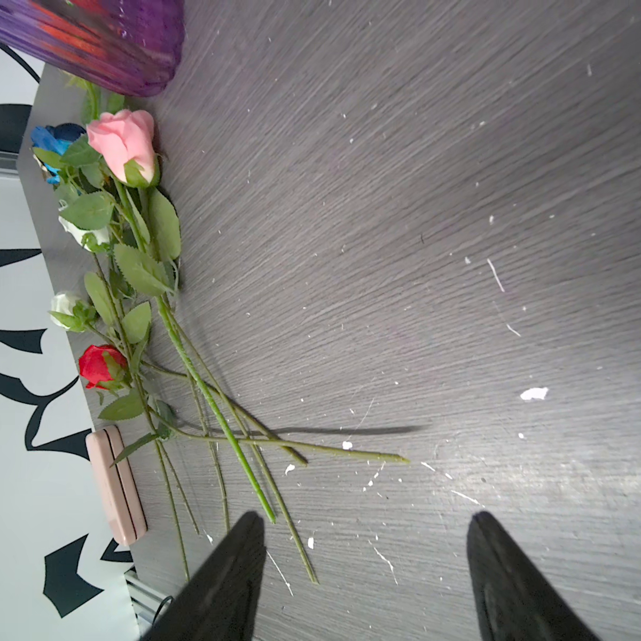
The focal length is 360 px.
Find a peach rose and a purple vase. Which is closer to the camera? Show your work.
Peach rose: at (118, 134), depth: about 30.8 cm
Purple vase: at (111, 41), depth: about 25.4 cm
Comparison: 25.4 < 30.8
Closer: purple vase
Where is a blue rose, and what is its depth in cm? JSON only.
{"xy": [54, 139], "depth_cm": 36.6}
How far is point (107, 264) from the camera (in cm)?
46.4
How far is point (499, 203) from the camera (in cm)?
16.9
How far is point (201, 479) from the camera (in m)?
0.406
